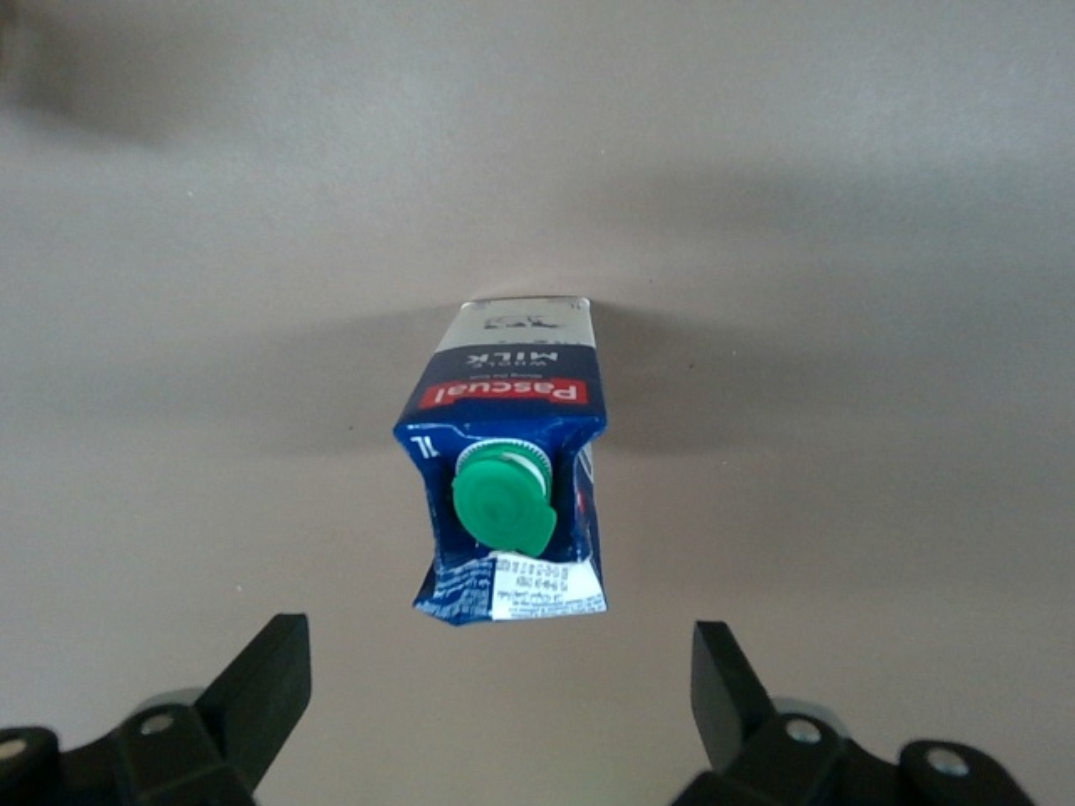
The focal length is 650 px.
To pick up the green cap, how wide is it across (centimetres)? Roughly is fine.
Close to 3 centimeters.
